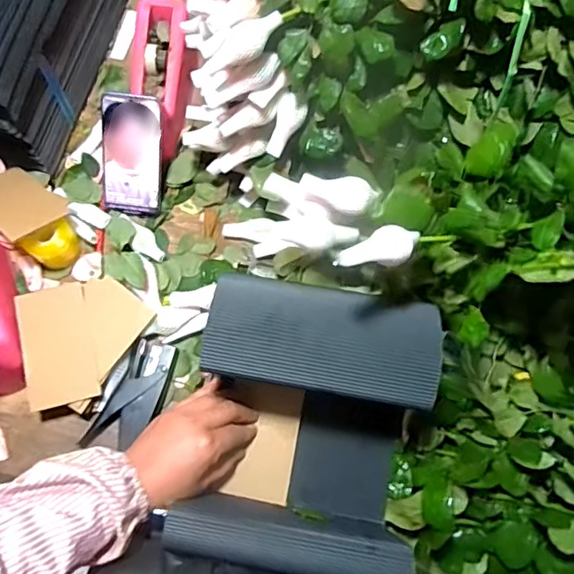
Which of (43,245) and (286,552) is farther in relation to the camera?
(43,245)

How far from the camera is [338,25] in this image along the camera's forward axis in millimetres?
516

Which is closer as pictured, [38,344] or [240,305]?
[240,305]

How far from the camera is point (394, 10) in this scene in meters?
0.517

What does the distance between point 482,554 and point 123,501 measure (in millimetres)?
413

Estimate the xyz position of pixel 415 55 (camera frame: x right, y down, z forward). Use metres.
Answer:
(0.141, -0.257, 0.576)

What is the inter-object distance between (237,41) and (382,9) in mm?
148

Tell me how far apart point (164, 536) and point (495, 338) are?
422 millimetres

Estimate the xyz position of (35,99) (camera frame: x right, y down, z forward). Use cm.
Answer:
(-30.4, -22.7, 60.3)

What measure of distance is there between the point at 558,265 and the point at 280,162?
0.315 meters

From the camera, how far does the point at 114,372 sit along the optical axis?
625 millimetres

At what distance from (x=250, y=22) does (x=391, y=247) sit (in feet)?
0.871

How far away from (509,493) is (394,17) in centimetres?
51.6

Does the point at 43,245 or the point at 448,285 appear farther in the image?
the point at 43,245

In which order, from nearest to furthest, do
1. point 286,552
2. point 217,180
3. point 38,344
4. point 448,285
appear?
point 286,552 < point 448,285 < point 38,344 < point 217,180

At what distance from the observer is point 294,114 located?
57.0 centimetres

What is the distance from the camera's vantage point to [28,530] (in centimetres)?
41.1

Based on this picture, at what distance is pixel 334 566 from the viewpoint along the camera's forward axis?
46.9 centimetres

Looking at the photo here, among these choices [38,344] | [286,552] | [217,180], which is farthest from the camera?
[217,180]

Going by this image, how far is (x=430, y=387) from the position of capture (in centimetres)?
47.2

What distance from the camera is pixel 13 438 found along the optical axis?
617mm

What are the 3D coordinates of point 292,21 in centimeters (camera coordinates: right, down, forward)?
(0.4, -26.5, 50.9)

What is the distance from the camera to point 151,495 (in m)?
0.483
